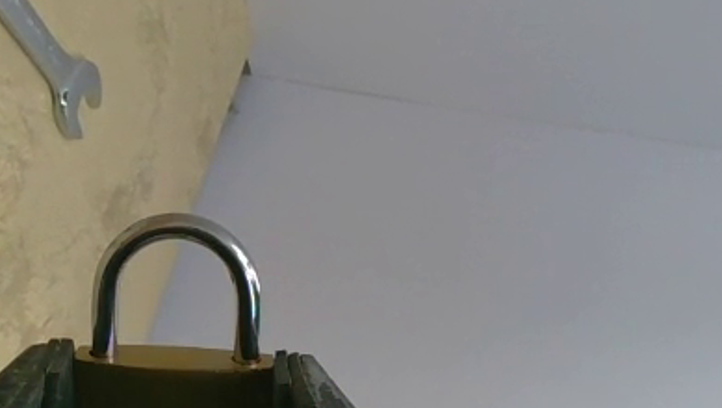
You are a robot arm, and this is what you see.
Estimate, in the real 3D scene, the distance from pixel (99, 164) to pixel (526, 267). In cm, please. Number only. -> 44
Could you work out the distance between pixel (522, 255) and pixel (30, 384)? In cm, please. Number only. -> 72
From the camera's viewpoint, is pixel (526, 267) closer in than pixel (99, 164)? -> no
